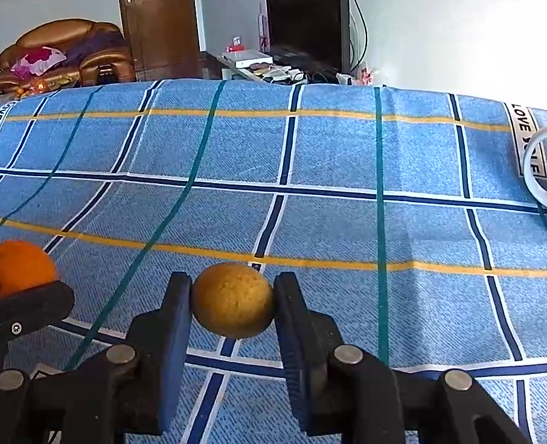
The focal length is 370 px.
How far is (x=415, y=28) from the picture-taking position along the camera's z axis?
1.18 metres

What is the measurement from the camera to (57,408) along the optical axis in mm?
62

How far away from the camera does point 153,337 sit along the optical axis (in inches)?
3.41

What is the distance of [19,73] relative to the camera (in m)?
2.59

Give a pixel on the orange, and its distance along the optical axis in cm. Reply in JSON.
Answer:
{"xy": [14, 268], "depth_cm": 13.5}

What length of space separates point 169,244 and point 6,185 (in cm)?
22.7

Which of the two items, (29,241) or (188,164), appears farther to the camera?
(188,164)

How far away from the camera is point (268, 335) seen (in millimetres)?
188

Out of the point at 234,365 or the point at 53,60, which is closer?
the point at 234,365

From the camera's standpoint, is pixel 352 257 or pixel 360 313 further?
pixel 352 257

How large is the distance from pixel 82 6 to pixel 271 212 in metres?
4.26

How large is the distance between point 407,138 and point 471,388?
265 mm

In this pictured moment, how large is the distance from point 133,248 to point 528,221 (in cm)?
31.0

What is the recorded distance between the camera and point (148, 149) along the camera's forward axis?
0.33 m

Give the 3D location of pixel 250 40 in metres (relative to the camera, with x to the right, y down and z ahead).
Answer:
(-0.162, -1.457, 2.729)

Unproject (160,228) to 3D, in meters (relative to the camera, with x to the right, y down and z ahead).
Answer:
(-0.082, 0.005, 0.262)

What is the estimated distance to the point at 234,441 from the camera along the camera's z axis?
140 mm

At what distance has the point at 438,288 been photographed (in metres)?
0.20

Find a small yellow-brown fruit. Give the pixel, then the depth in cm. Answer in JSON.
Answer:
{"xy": [233, 298], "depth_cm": 10.8}
